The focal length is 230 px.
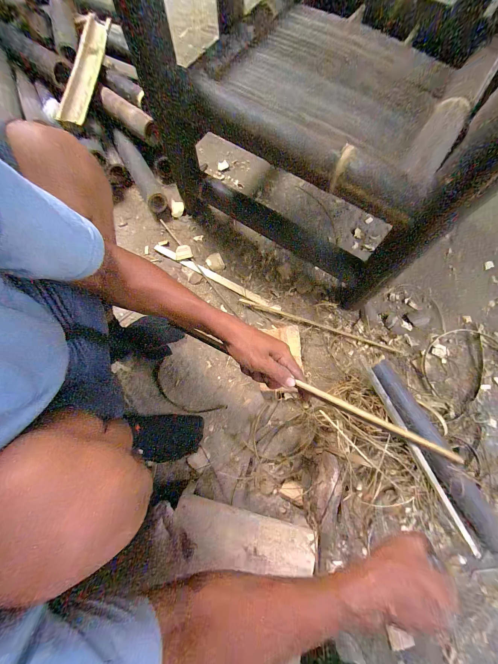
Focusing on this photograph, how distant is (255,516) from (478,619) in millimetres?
511

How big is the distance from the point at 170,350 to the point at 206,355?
9.9 centimetres

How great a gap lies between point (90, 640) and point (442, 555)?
2.158 ft

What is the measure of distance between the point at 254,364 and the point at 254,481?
0.367 meters

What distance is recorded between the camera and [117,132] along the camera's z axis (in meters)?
0.698

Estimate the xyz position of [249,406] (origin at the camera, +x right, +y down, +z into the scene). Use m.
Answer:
(0.001, 0.189, 0.590)

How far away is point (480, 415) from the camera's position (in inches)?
22.55

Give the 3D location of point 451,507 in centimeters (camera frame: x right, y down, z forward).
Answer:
(43.9, 38.1, 50.3)

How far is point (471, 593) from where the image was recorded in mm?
482

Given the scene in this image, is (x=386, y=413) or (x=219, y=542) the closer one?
(x=219, y=542)

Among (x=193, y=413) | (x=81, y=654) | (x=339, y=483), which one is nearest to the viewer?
(x=81, y=654)

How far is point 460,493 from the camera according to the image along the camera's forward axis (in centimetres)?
50.8

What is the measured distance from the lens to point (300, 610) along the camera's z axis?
0.257m

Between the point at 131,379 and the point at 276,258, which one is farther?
the point at 276,258

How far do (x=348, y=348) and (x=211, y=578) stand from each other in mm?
533

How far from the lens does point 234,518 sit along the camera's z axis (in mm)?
451

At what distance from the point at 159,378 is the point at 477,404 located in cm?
80.9

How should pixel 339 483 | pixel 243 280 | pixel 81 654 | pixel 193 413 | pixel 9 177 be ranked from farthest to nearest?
pixel 243 280
pixel 193 413
pixel 339 483
pixel 9 177
pixel 81 654

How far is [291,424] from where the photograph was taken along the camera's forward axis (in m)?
0.580

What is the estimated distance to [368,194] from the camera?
0.389m

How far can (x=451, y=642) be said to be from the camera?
44.3cm

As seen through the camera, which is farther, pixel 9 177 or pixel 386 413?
pixel 386 413

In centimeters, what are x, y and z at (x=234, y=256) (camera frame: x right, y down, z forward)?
(-4.4, -22.9, 70.5)
